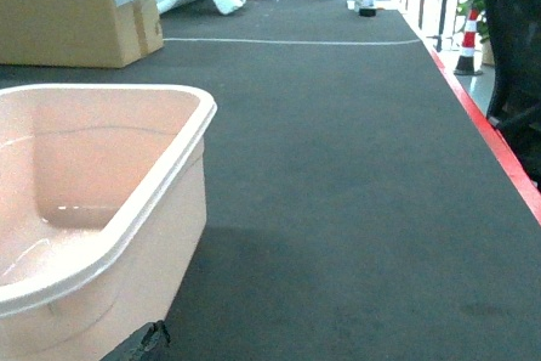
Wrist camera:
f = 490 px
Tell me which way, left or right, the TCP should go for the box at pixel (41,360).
I'm going with left.
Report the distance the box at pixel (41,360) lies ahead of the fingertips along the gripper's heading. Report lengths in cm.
10.7cm ahead.
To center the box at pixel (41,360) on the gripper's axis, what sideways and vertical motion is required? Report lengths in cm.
Move the gripper 15.5cm to the left and 11.7cm down.
